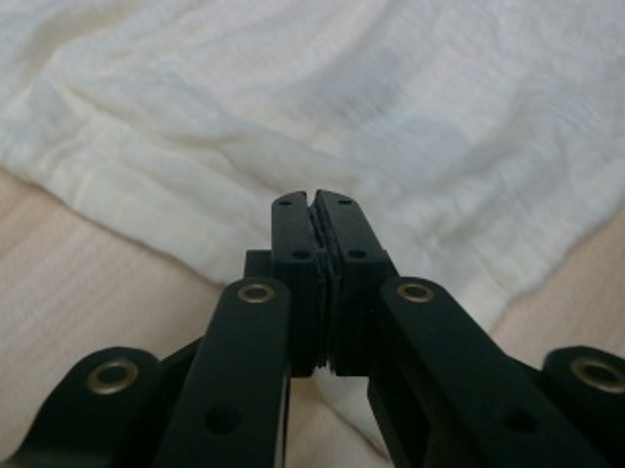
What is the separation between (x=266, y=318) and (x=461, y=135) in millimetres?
121

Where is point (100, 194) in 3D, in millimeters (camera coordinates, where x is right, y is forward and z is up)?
(-68, 132, 13)

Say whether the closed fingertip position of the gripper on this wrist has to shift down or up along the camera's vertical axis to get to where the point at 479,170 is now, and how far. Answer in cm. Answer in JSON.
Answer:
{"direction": "up", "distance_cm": 2.5}

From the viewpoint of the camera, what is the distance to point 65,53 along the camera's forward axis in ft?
0.488

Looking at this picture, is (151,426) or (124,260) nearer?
(151,426)

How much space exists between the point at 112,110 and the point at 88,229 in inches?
1.77

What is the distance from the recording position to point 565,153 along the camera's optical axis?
6.47 inches

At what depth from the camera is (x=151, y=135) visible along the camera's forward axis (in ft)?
0.465

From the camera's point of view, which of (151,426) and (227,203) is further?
(227,203)

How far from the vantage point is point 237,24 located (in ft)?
0.541

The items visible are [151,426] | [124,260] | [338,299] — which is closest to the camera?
[151,426]

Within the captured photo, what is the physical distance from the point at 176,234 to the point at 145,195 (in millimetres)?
17

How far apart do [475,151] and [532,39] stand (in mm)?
66

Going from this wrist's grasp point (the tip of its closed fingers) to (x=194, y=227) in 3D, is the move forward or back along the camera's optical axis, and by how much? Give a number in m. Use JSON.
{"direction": "forward", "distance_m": 0.020}

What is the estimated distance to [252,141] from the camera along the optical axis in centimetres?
14.7

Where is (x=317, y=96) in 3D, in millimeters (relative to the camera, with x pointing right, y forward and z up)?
(1, 157, 51)

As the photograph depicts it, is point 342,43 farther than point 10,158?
Yes

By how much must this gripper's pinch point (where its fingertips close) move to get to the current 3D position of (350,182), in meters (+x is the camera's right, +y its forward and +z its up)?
(0.011, 0.035, 0.020)

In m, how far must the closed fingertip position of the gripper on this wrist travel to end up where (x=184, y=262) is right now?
0.044

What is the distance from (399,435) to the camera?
72 millimetres

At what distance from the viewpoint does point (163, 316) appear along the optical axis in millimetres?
121

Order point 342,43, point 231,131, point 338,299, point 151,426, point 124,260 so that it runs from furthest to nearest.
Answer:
1. point 342,43
2. point 231,131
3. point 124,260
4. point 338,299
5. point 151,426

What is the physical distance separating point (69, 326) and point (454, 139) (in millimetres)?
143

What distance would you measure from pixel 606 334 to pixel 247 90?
145 millimetres

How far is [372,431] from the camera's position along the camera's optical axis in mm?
118

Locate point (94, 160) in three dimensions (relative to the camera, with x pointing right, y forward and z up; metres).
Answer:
(-0.072, 0.135, 0.024)

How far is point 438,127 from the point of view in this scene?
0.160 metres
